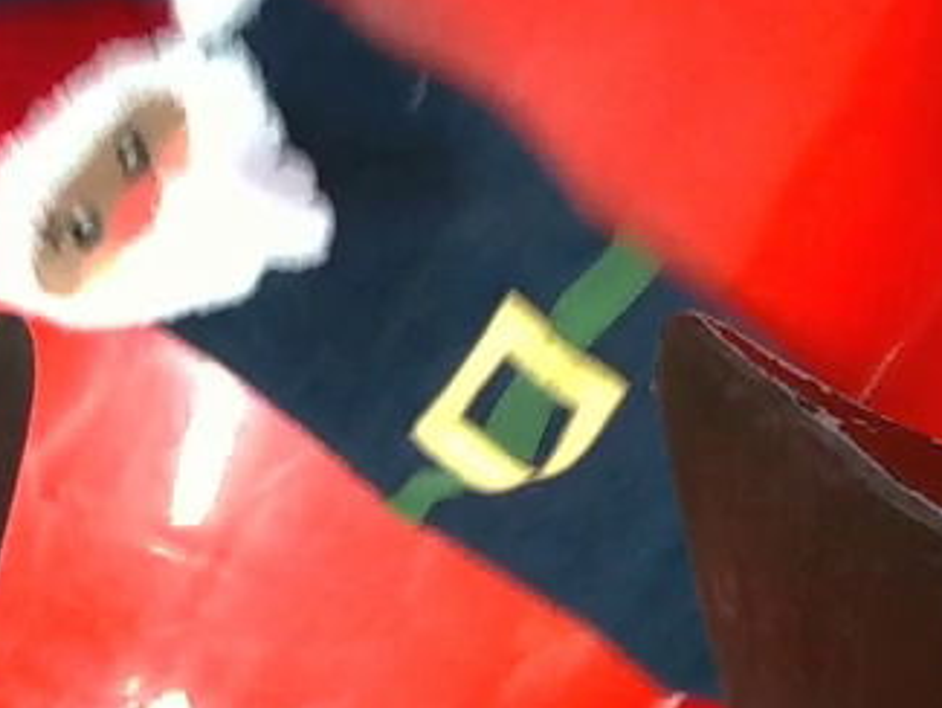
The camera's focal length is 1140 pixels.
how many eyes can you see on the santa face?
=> There are two eyes on the Santa face.
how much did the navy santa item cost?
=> can't tell from a photo
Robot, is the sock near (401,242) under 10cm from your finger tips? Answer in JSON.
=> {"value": true}
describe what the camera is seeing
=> A dark navy fabric item with a fluffy white-bearded Santa face and a green strip running through a yellow buckle shape lies diagonally across the view. Around it are glossy bright red surfaces with light glare. Dark brown gripper fingers show at the left and right edges.
